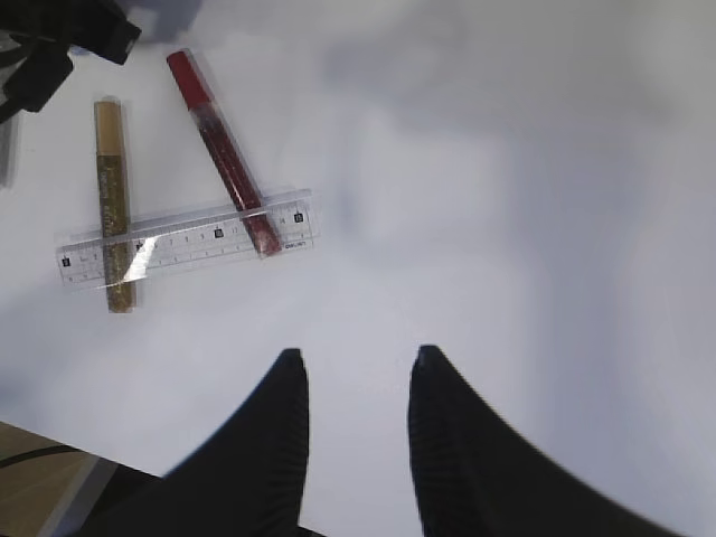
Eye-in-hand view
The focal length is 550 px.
- Operator question: is the red pen to the gripper's left in this view? True or false?
= True
- What forward advance puts the fingertips level with the red pen, in inches? Leave out the unit.
= 8.9
